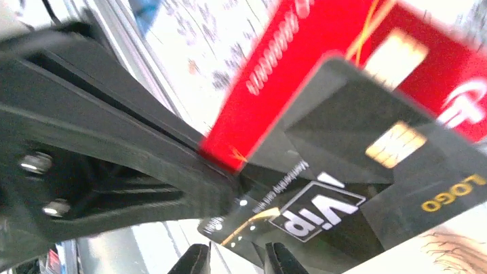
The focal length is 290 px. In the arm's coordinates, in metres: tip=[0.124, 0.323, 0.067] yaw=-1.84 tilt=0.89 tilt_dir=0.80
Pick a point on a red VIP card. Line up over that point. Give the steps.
Red VIP card: at (357, 26)
Spot straight below the gripper: (268, 247)
Offset right in the image ≈ 0.041 m
Offset up in the image ≈ 0.061 m
Image right, in the arm's axes = (cos(yaw), sin(yaw)) = (cos(-1.84), sin(-1.84)) = (-0.266, -0.964)
Image up, in the arm's axes = (-sin(yaw), cos(yaw)) = (0.964, -0.266)
Move = offset right × image right + offset up × image up = 0.041 × (-0.266, -0.964) + 0.061 × (0.964, -0.266) = (0.048, -0.056) m
Target = tip + move = (0.124, 0.323) + (0.048, -0.056) = (0.172, 0.267) m
Length of the move = √(0.048² + (-0.056)²) = 0.074 m
Lined up to begin with (within 0.02 m)? 0.074 ≥ 0.02, so no
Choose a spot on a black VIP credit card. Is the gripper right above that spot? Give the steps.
Black VIP credit card: at (360, 175)
Spot straight below the gripper: (268, 247)
Offset right in the image ≈ 0.033 m
Offset up in the image ≈ 0.029 m
Image right, in the arm's axes = (cos(yaw), sin(yaw)) = (cos(-1.84), sin(-1.84)) = (-0.266, -0.964)
Image up, in the arm's axes = (-sin(yaw), cos(yaw)) = (0.964, -0.266)
Move = offset right × image right + offset up × image up = 0.033 × (-0.266, -0.964) + 0.029 × (0.964, -0.266) = (0.019, -0.040) m
Target = tip + move = (0.124, 0.323) + (0.019, -0.040) = (0.143, 0.283) m
Length of the move = √(0.019² + (-0.040)²) = 0.044 m
Lined up (within 0.02 m)? 0.044 ≥ 0.02, so no
